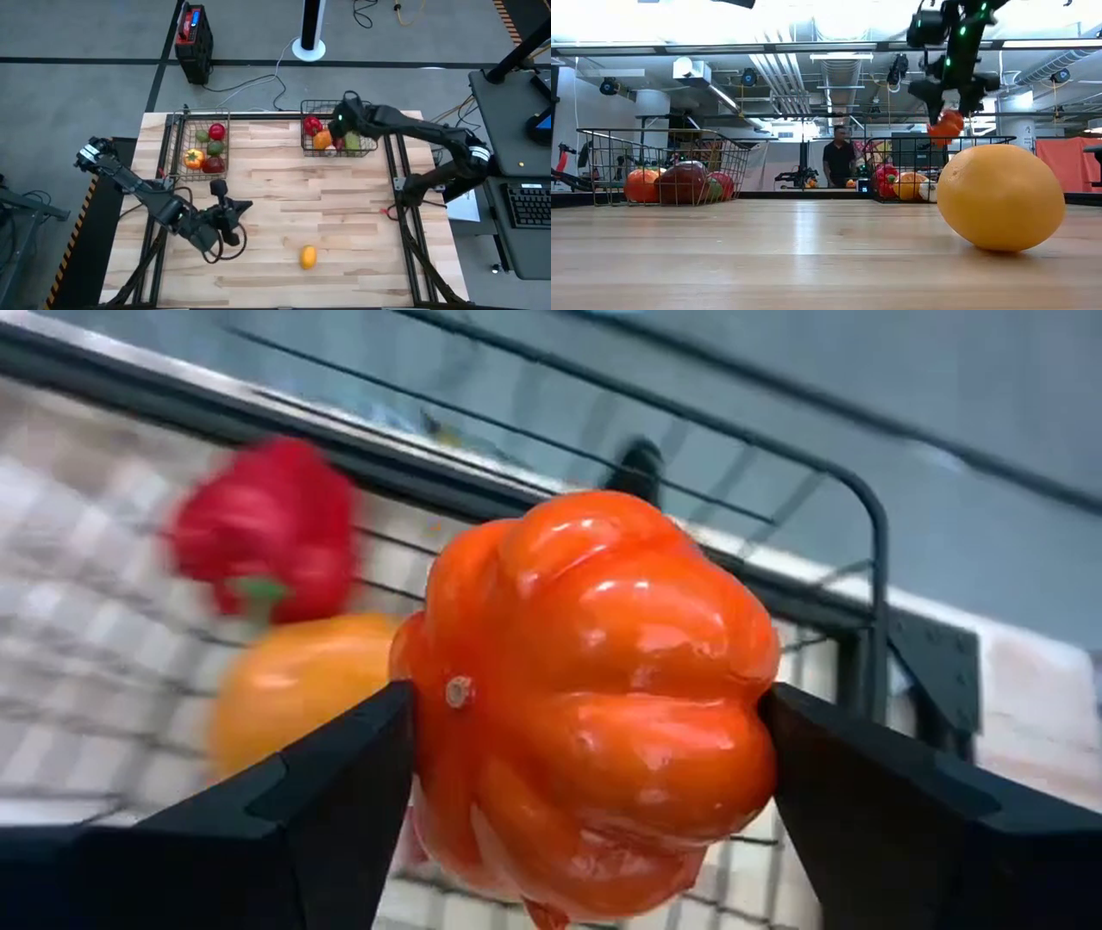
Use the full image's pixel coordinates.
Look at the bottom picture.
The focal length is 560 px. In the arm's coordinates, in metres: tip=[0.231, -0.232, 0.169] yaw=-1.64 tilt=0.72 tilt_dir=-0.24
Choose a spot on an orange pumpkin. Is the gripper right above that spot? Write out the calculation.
Orange pumpkin: at (584, 698)
Where the gripper would land: (604, 712)
Offset right in the picture ~ -0.010 m
Offset up in the picture ~ -0.003 m
Picture right, in the arm's axes = (cos(yaw), sin(yaw)) = (cos(-1.64), sin(-1.64)) = (-0.069, -0.998)
Picture up, in the arm's axes = (-sin(yaw), cos(yaw)) = (0.998, -0.069)
Move = offset right * picture right + offset up * picture up = -0.010 * (-0.069, -0.998) + (-0.003) * (0.998, -0.069) = (-0.002, 0.010) m
New position = tip + move = (0.231, -0.232) + (-0.002, 0.010) = (0.229, -0.222) m
Distance to move = sqrt((-0.002)**2 + 0.010**2) = 0.010 m
Lined up (within 0.02 m)? 0.010 < 0.02, so yes
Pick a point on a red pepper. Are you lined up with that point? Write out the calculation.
Red pepper: at (260, 526)
Where the gripper would land: (604, 712)
Offset right in the picture ~ -0.106 m
Offset up in the picture ~ 0.082 m
Picture right, in the arm's axes = (cos(yaw), sin(yaw)) = (cos(-1.64), sin(-1.64)) = (-0.069, -0.998)
Picture up, in the arm's axes = (-sin(yaw), cos(yaw)) = (0.998, -0.069)
Move = offset right * picture right + offset up * picture up = -0.106 * (-0.069, -0.998) + 0.082 * (0.998, -0.069) = (0.089, 0.100) m
New position = tip + move = (0.231, -0.232) + (0.089, 0.100) = (0.320, -0.132) m
Distance to move = sqrt(0.089**2 + 0.100**2) = 0.134 m
Lined up (within 0.02 m)? 0.134 >= 0.02, so no
